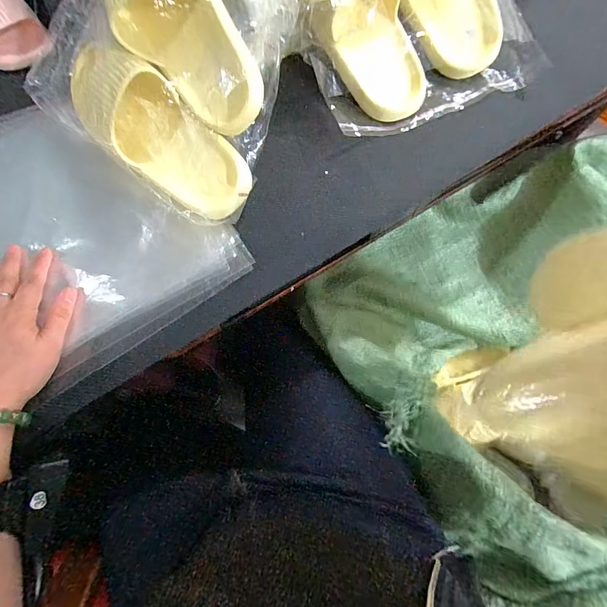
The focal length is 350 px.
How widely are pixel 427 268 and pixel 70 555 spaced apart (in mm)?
611

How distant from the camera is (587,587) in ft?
1.432

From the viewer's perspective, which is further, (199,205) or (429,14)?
(429,14)

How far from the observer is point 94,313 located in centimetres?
33.4

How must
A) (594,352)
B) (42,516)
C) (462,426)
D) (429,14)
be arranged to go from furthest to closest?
(462,426)
(429,14)
(594,352)
(42,516)

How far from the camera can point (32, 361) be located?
0.300 m

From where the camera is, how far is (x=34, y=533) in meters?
0.291

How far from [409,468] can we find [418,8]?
575mm

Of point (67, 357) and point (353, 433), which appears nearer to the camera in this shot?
point (67, 357)

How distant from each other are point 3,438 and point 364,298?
492mm

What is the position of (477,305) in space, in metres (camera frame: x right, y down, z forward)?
(0.289, -0.001, 0.634)

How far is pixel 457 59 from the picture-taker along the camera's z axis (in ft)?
1.459

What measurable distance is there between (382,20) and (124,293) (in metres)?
0.431

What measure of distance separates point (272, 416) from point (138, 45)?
1.477ft

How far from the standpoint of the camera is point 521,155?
606mm

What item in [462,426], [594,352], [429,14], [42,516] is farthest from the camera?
[462,426]

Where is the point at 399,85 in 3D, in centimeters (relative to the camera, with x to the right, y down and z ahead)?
(11.5, -26.6, 41.8)

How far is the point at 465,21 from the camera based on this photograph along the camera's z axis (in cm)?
43.0

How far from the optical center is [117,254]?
0.352 meters

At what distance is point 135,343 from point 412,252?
0.501 metres

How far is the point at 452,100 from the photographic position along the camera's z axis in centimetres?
44.3

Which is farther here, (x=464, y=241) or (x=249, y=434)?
(x=464, y=241)

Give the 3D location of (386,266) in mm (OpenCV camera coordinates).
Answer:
(141, -69, 632)
